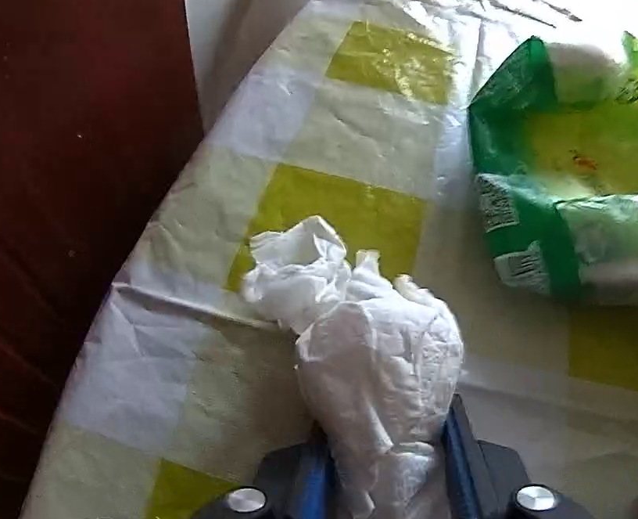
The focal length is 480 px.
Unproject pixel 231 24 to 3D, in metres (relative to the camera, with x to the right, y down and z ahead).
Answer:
(-0.123, -0.304, 0.566)

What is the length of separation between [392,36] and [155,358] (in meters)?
0.19

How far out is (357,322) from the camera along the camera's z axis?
104mm

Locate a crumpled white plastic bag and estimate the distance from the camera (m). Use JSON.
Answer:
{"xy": [374, 352], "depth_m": 0.101}

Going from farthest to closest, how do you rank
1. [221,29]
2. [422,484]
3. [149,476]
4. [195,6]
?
[221,29] > [195,6] > [149,476] > [422,484]

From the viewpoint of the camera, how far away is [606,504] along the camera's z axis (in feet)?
0.37

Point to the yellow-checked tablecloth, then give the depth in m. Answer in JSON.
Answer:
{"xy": [328, 196], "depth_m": 0.168}

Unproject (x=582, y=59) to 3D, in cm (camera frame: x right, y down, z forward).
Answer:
(10.3, -8.3, 16.1)

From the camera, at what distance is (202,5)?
47.5 centimetres

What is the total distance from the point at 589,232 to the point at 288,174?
105 millimetres

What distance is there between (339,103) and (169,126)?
85 millimetres

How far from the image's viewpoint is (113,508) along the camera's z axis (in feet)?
0.36

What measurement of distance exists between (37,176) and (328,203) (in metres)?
0.10

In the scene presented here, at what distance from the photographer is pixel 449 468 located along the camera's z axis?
0.295 ft

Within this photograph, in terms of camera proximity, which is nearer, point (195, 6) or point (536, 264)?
point (536, 264)

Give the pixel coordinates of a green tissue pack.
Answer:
(584, 196)

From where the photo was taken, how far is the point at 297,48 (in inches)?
8.51

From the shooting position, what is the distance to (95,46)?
14.9 centimetres

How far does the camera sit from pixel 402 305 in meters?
0.11

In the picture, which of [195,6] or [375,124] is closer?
[375,124]
